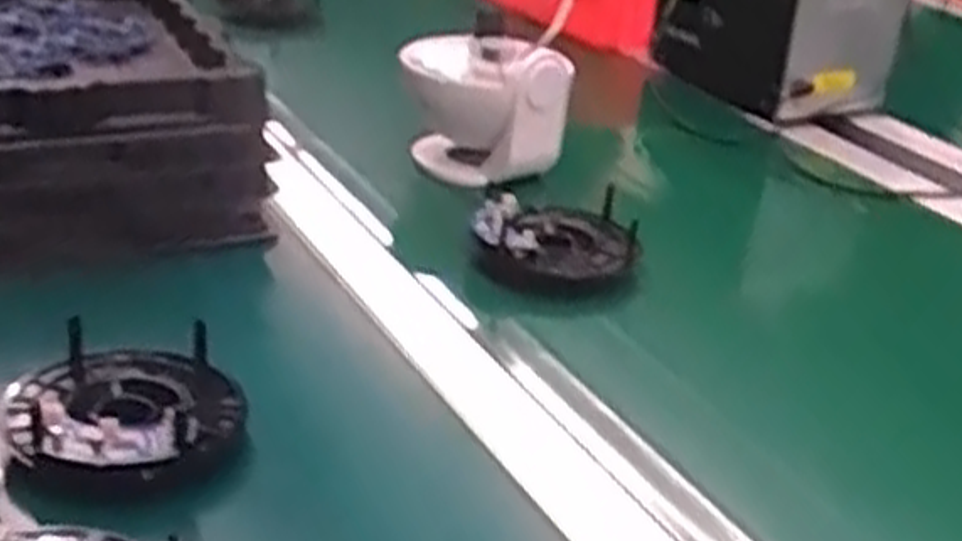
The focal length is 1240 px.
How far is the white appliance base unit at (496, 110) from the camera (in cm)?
88.4
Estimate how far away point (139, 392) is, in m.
0.524
